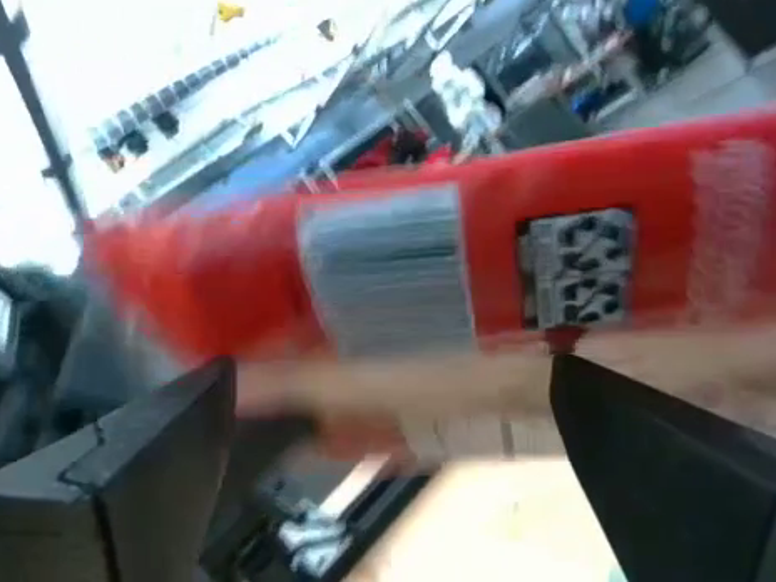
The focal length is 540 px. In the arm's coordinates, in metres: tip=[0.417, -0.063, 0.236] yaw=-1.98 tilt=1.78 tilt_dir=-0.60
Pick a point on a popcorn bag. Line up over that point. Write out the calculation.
Popcorn bag: at (651, 250)
Going straight down, the gripper lands at: (393, 374)
Gap right in the image ≈ 0.048 m
Gap up in the image ≈ -0.017 m (measured in the arm's xy plane; from this camera angle, the point appears above the landing spot)
Image right, in the arm's axes = (cos(yaw), sin(yaw)) = (cos(-1.98), sin(-1.98)) = (-0.398, -0.917)
Image up, in the arm's axes = (-sin(yaw), cos(yaw)) = (0.917, -0.398)
Move = gap right × image right + gap up × image up = 0.048 × (-0.398, -0.917) + (-0.017) × (0.917, -0.398) = (-0.035, -0.037) m
New position = tip + move = (0.417, -0.063) + (-0.035, -0.037) = (0.382, -0.100) m
Distance to move = √((-0.035)² + (-0.037)²) = 0.051 m
Lined up before moving (within 0.02 m)? 0.051 ≥ 0.02, so no
